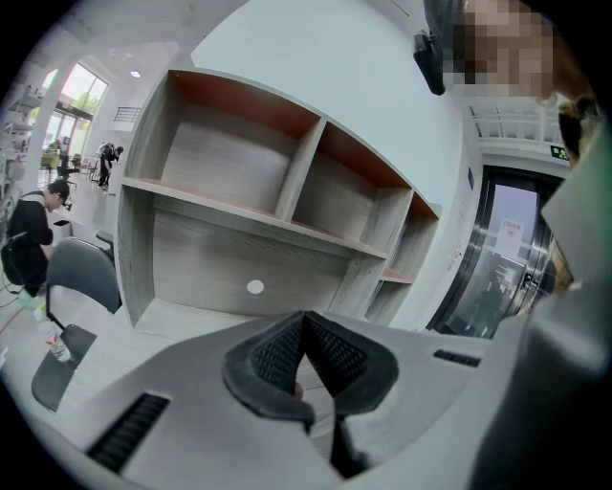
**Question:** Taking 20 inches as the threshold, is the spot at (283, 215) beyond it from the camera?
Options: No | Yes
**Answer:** No

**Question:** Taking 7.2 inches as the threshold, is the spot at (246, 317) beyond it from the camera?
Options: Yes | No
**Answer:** Yes

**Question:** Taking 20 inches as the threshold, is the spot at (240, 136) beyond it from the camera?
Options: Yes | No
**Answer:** No

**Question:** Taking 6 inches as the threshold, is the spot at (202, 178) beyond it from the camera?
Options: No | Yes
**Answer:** Yes

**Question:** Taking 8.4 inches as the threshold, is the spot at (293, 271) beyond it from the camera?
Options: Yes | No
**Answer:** Yes

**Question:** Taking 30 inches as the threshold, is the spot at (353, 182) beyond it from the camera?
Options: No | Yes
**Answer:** No

